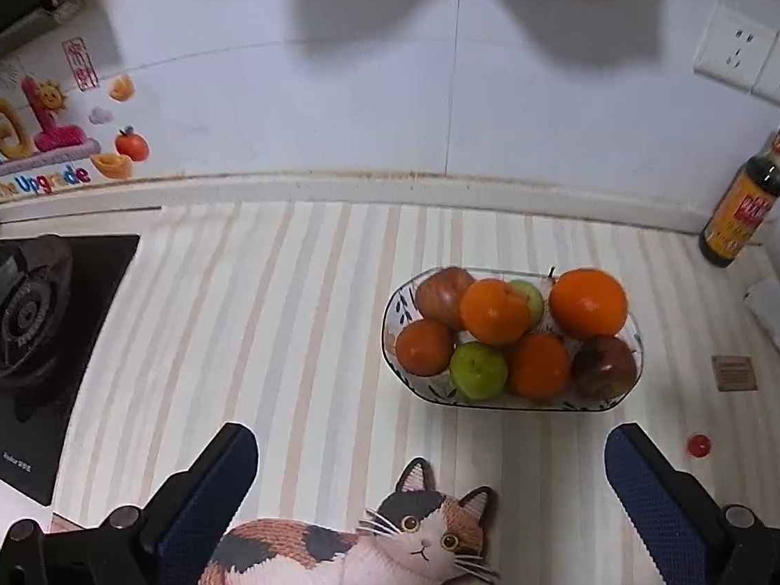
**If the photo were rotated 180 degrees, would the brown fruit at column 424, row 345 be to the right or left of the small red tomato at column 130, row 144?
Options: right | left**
left

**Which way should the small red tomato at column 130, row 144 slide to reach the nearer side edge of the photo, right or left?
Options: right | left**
left

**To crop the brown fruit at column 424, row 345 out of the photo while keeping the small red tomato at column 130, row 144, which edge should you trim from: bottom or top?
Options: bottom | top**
bottom

